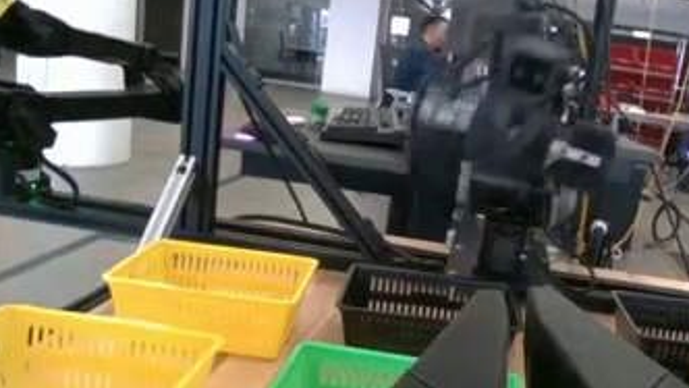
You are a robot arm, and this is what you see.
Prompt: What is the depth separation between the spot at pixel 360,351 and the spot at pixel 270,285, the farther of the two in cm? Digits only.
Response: 17.8

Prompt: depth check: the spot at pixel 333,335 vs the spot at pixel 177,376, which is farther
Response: spot at pixel 333,335

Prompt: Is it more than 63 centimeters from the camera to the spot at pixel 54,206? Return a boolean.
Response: True

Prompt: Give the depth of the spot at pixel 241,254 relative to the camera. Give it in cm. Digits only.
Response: 65.3

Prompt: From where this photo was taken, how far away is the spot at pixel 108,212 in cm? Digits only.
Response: 91.7

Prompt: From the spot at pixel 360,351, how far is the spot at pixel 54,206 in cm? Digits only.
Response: 59.5

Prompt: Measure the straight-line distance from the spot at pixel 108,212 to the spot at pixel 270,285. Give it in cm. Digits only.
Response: 36.2

